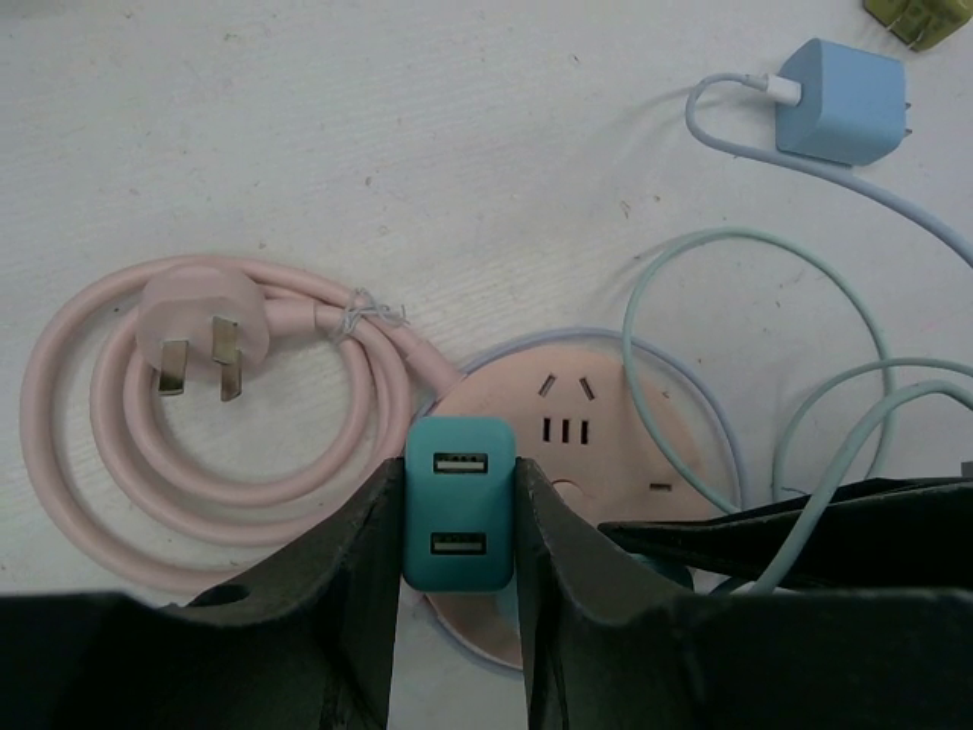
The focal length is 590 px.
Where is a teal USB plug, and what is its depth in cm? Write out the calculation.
Position in the image: (459, 525)
Edges: (458, 592), (461, 418)
Size in the image = √((461 - 458)² + (592 - 418)²) = 174 px
Real size ≈ 3.9 cm
Depth = focal length × real size / size in the image = 590 × 3.9 / 174 = 13.2 cm
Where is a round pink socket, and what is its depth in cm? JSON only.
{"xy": [616, 441], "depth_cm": 19.1}
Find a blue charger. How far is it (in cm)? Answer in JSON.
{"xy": [841, 99], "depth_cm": 24.0}
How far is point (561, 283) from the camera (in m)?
0.23
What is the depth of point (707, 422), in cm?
23.4
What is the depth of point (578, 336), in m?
0.23
